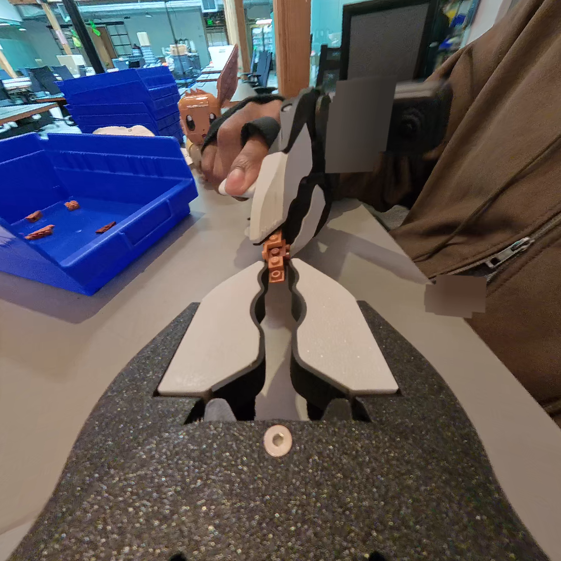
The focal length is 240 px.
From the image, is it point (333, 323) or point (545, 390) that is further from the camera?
point (545, 390)

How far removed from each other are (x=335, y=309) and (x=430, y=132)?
0.167 meters

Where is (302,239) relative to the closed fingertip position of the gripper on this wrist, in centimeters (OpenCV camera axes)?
(1.6, -1.9, 2.3)

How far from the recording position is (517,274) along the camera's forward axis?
202mm

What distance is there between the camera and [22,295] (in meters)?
0.261

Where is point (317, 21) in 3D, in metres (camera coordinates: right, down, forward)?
(0.595, -4.177, 3.792)

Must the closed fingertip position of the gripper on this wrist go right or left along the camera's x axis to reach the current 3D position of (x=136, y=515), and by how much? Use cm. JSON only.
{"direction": "left", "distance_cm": 2.4}

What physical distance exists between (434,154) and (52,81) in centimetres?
532.8

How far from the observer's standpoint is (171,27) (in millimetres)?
4758

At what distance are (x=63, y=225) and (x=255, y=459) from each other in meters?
0.471

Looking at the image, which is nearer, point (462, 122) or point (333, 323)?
point (333, 323)

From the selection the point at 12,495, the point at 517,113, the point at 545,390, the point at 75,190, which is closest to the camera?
the point at 12,495

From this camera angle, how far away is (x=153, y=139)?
1.037 ft

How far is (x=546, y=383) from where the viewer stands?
177 millimetres

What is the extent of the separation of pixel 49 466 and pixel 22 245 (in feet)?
0.543

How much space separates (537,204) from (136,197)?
0.503 m

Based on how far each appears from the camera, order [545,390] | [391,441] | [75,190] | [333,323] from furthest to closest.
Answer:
[75,190], [545,390], [333,323], [391,441]

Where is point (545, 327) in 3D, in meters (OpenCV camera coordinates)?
(0.205, 0.036, 0.182)

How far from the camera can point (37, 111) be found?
2.025m

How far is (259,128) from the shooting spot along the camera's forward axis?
0.152 meters

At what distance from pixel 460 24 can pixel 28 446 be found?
512.2cm

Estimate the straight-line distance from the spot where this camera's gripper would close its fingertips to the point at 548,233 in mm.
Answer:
223

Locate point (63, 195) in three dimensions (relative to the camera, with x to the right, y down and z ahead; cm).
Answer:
(-39.5, -15.5, 42.8)

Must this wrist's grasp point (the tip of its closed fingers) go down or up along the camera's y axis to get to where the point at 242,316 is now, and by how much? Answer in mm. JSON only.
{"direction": "down", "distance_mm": 23}

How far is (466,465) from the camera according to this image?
49 millimetres

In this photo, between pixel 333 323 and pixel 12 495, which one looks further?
pixel 12 495

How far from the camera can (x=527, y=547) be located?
4.0 centimetres
